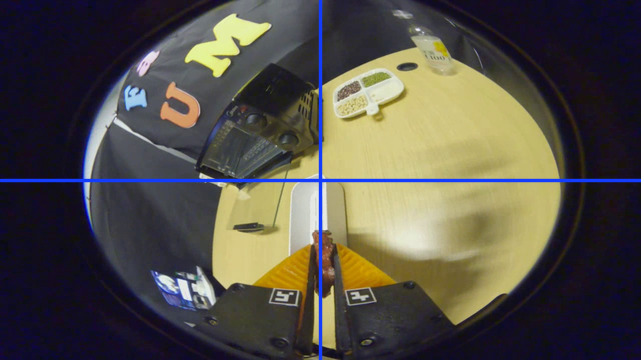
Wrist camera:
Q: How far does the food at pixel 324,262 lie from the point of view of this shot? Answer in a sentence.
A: The image puts the food at pixel 324,262 at a depth of 11.3 cm.
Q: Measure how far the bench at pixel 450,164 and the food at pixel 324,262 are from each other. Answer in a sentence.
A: Taking depth into account, the bench at pixel 450,164 and the food at pixel 324,262 are 18.9 cm apart.
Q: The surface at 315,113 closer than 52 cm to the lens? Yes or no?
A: Yes
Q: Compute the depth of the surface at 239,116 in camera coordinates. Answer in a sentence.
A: The distance between the lens and the surface at 239,116 is 21.8 cm.
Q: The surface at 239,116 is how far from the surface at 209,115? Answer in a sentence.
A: From the surface at 209,115 to the surface at 239,116 it is 61.5 cm.
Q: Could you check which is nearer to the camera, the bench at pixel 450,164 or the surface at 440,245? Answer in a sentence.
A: Weighing the bench at pixel 450,164 against the surface at 440,245 for camera distance, the nearer is the surface at 440,245.
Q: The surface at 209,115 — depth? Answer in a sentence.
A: In camera coordinates, the surface at 209,115 has a depth of 57.3 cm.
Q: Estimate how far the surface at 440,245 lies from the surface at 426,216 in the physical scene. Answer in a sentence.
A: The distance from the surface at 426,216 to the surface at 440,245 is 4.5 cm.
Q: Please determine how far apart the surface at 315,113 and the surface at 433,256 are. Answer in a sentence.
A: The segment joining the surface at 315,113 and the surface at 433,256 has a length of 38.1 cm.
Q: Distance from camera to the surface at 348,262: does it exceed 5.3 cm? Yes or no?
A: Yes
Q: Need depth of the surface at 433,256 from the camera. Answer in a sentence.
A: The camera is separated from the surface at 433,256 by 12.4 cm.
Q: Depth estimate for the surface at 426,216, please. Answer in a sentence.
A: The camera's distance to the surface at 426,216 comes out to 15.3 cm.
